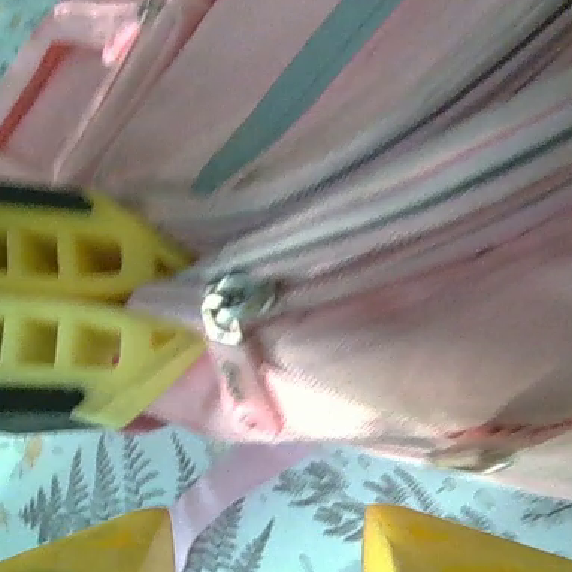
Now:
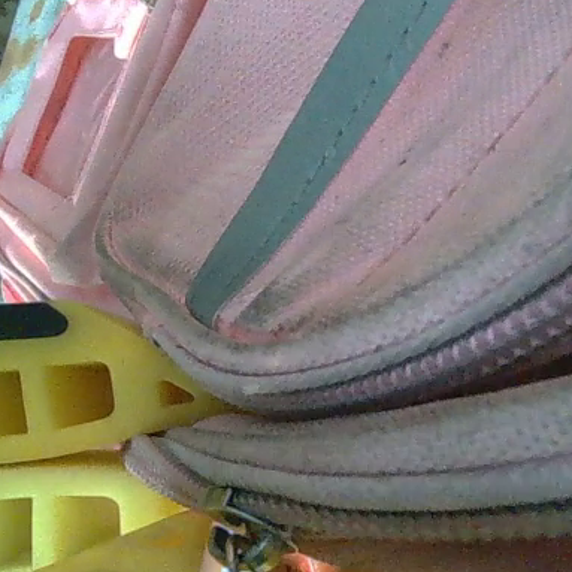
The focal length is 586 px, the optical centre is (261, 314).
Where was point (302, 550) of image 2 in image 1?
moved
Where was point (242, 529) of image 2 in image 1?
moved
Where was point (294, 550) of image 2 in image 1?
moved
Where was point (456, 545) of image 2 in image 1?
on the gripper
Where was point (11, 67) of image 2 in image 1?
out of view
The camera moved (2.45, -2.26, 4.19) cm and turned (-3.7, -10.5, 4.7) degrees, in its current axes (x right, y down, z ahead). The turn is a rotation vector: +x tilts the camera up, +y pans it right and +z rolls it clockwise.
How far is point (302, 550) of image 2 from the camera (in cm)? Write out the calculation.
Same point in image 1: it moved, so can't triangulate
Depth: about 7.4 cm
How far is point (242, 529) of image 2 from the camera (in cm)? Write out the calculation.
Same point in image 1: it moved, so can't triangulate
Depth: about 7.7 cm
